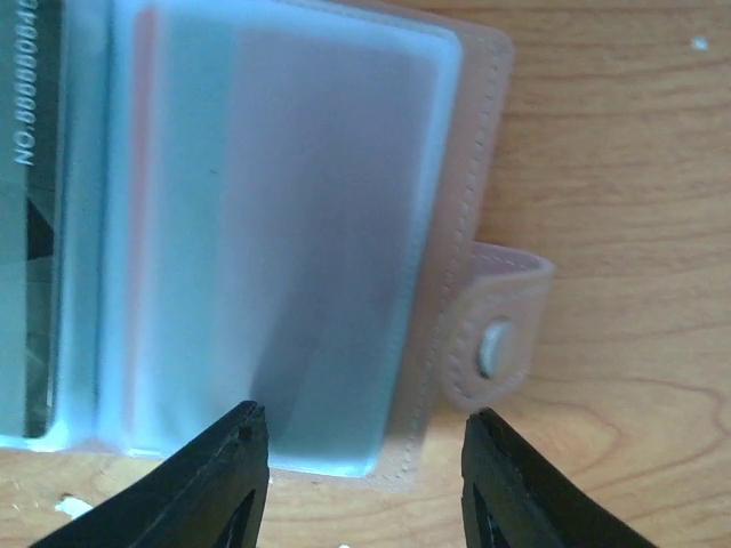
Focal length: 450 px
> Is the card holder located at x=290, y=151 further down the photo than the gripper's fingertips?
No.
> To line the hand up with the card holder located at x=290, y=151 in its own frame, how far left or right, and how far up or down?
1.5 centimeters left, 5.5 centimeters up.
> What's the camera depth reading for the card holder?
Roughly 8.2 centimeters.
